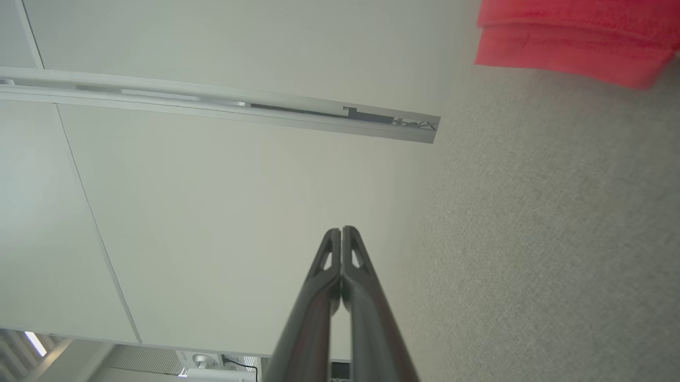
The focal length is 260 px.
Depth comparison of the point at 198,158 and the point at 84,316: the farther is the point at 84,316.
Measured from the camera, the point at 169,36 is 0.548 metres away.
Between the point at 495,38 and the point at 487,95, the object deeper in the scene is the point at 487,95.
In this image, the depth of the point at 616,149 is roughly 0.132 metres.
